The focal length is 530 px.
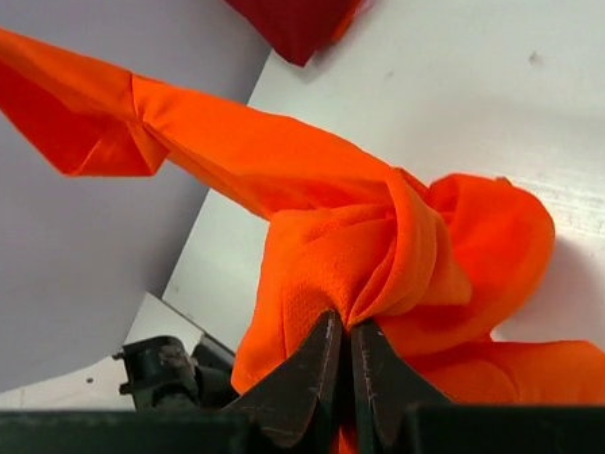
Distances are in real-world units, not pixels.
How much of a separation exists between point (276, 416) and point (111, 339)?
2.892 ft

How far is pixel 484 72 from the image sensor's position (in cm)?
58.2

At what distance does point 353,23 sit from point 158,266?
1.625ft

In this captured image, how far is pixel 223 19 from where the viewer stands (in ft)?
2.883

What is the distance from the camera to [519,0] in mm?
581

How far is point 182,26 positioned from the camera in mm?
841

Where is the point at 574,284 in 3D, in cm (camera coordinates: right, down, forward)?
(23.4, 4.9, 43.8)

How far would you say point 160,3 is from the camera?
81.1 centimetres

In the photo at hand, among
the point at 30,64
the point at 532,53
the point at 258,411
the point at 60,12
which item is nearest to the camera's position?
the point at 258,411

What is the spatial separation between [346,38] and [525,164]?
0.372m

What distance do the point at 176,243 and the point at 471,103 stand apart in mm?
550

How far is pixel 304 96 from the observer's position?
2.609 ft

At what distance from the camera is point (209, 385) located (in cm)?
63.0

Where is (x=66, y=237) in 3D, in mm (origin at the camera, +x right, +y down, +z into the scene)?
(-344, 16, 806)

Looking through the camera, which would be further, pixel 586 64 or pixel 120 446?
pixel 586 64

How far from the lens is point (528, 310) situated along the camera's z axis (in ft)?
1.506

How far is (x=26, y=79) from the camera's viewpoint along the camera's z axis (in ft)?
1.203

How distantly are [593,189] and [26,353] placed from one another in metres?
0.786

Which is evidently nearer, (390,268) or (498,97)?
(390,268)

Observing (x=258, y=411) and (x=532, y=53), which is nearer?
(x=258, y=411)

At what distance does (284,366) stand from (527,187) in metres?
0.462

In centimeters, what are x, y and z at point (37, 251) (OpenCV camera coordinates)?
(-37.7, 3.6, 78.6)

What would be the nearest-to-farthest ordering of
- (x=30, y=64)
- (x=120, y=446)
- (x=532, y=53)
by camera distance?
(x=120, y=446)
(x=30, y=64)
(x=532, y=53)
